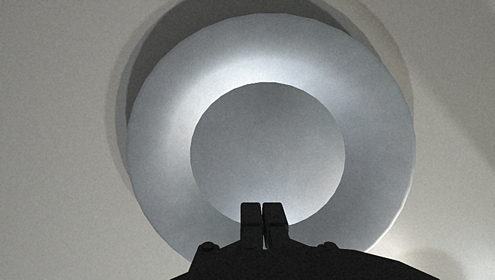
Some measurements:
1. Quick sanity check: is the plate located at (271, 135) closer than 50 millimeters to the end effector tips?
no
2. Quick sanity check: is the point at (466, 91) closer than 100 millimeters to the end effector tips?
no
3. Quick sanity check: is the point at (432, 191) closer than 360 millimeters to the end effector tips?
yes
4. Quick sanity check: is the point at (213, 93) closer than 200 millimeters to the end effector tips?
yes
